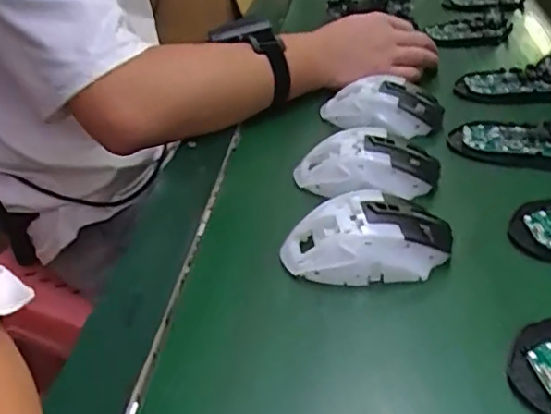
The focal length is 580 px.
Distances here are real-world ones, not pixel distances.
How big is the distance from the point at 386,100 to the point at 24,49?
1.080ft

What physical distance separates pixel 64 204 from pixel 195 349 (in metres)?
0.40

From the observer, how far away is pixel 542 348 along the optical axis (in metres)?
0.32

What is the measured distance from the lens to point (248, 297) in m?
0.37

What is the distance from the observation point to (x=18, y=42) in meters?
0.53

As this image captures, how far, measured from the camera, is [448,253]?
388 millimetres

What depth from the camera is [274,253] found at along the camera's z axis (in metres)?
0.39

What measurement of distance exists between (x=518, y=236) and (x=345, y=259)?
5.13 inches

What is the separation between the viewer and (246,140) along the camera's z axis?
52.9 cm

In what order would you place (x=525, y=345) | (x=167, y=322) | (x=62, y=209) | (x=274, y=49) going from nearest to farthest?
1. (x=525, y=345)
2. (x=167, y=322)
3. (x=274, y=49)
4. (x=62, y=209)

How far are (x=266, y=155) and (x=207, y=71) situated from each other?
0.09 metres

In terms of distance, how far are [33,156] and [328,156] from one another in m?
0.38

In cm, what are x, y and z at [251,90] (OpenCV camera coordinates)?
(-2.3, -11.3, 56.5)

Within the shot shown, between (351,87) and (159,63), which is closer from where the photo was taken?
(159,63)

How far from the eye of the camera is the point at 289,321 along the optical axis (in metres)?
0.35

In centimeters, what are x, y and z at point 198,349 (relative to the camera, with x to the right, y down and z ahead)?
(-4.6, 8.5, 34.8)

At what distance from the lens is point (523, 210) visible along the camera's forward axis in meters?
0.43

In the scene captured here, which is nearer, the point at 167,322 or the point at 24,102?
the point at 167,322

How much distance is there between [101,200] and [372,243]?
0.40 metres

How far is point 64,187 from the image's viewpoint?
676 millimetres

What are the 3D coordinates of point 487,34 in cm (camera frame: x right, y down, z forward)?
(25.2, -20.4, 69.2)

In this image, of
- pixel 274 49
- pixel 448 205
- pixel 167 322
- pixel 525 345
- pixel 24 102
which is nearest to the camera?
pixel 525 345

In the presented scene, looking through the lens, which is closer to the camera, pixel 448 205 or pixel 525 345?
pixel 525 345
